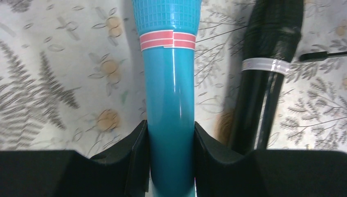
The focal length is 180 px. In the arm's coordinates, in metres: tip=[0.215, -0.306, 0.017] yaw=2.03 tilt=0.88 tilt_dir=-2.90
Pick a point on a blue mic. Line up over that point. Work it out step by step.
Blue mic: pixel (172, 82)
Going straight down, the gripper lands at: (171, 122)
Offset right in the picture ≈ -0.011 m
Offset up in the picture ≈ 0.030 m
Picture right, in the arm's axes = (cos(yaw), sin(yaw)) = (cos(2.03), sin(2.03)) = (-0.443, 0.896)
Picture up, in the arm's axes = (-sin(yaw), cos(yaw)) = (-0.896, -0.443)
Move = offset right * picture right + offset up * picture up = -0.011 * (-0.443, 0.896) + 0.030 * (-0.896, -0.443) = (-0.022, -0.023) m
Target = tip + move = (0.215, -0.306) + (-0.022, -0.023) = (0.193, -0.329) m
Distance to move = sqrt((-0.022)^2 + (-0.023)^2) = 0.032 m
Lined up before moving (within 0.02 m)? 0.032 >= 0.02, so no
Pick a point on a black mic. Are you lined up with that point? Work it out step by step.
Black mic: pixel (266, 74)
Going straight down, the gripper lands at: (171, 122)
Offset right in the picture ≈ 0.071 m
Offset up in the picture ≈ 0.041 m
Picture right, in the arm's axes = (cos(yaw), sin(yaw)) = (cos(2.03), sin(2.03)) = (-0.443, 0.896)
Picture up, in the arm's axes = (-sin(yaw), cos(yaw)) = (-0.896, -0.443)
Move = offset right * picture right + offset up * picture up = 0.071 * (-0.443, 0.896) + 0.041 * (-0.896, -0.443) = (-0.068, 0.045) m
Target = tip + move = (0.215, -0.306) + (-0.068, 0.045) = (0.147, -0.261) m
Distance to move = sqrt((-0.068)^2 + 0.045^2) = 0.082 m
Lined up (within 0.02 m)? 0.082 >= 0.02, so no
